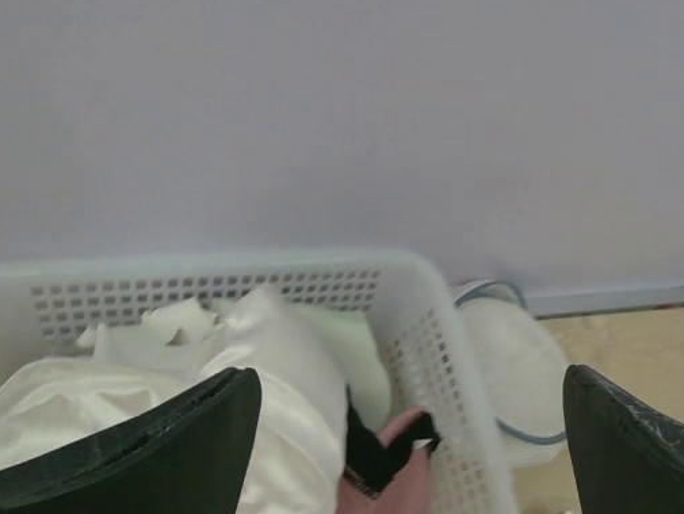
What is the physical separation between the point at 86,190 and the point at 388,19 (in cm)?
20.5

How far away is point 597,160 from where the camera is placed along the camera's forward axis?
432 millimetres

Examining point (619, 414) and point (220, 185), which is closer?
point (619, 414)

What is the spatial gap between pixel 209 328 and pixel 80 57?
20.4 cm

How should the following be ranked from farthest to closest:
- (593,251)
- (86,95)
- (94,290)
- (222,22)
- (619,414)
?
(593,251) → (94,290) → (86,95) → (222,22) → (619,414)

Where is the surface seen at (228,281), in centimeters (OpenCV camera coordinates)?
(-8.3, 1.9, 45.8)

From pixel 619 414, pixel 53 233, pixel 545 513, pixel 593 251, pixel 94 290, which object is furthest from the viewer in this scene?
pixel 593 251

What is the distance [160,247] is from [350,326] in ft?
0.517

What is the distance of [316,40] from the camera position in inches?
11.96

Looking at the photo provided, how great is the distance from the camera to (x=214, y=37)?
0.967 ft

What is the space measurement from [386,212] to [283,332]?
0.151 metres

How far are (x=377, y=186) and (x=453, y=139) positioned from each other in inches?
2.51

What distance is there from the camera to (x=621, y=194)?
48.1 cm

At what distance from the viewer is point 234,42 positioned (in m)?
0.299

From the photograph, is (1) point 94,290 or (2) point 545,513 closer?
(1) point 94,290

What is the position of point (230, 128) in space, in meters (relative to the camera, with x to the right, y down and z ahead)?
(-0.061, -0.072, 0.347)

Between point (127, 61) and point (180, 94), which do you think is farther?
point (180, 94)

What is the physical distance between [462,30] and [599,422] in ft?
0.834

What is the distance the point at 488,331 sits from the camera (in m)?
0.548

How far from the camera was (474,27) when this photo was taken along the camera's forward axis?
30.9 centimetres

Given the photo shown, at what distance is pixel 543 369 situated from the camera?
0.545m

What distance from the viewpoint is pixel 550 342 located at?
0.569 meters

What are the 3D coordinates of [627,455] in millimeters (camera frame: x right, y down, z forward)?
(48, 34, 91)
